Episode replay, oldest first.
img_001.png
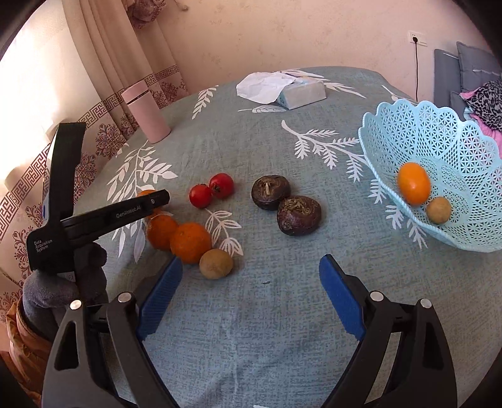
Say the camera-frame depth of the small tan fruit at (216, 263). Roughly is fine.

It's 149 mm away.

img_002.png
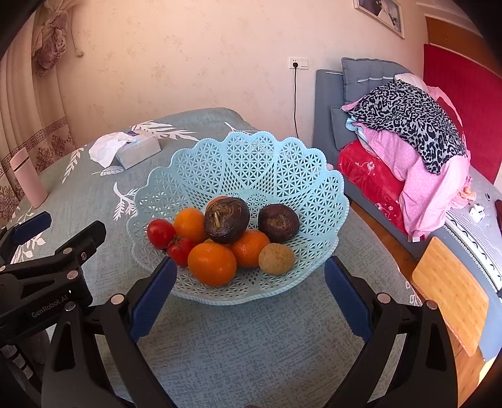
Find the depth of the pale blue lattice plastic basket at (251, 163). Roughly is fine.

Close to 256 mm.

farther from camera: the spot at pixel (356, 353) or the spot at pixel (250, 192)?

The spot at pixel (250, 192) is further away.

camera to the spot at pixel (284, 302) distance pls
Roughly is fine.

Approximately 146 mm.

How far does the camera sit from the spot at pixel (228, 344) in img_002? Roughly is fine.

About 122 mm from the camera.

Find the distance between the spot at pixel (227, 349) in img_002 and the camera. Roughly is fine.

Depth: 119 mm.

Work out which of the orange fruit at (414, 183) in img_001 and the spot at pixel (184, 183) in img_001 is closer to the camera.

The orange fruit at (414, 183) in img_001 is closer.

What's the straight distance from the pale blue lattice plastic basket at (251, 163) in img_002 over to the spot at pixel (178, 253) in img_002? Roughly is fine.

About 156 mm apart.

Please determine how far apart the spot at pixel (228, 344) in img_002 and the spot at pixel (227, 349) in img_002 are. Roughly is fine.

Straight line: 4 mm.

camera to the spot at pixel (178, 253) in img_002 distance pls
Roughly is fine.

I'd estimate 154 mm.

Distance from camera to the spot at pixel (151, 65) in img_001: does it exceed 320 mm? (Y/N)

Y.

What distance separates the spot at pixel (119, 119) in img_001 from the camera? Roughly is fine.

It's 515 mm away.

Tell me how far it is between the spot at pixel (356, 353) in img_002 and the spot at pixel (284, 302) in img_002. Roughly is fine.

Around 78 mm.

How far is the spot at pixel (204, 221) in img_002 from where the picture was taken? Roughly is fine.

It's about 156 mm away.

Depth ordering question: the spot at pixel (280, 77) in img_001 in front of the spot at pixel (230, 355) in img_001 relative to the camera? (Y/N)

N.

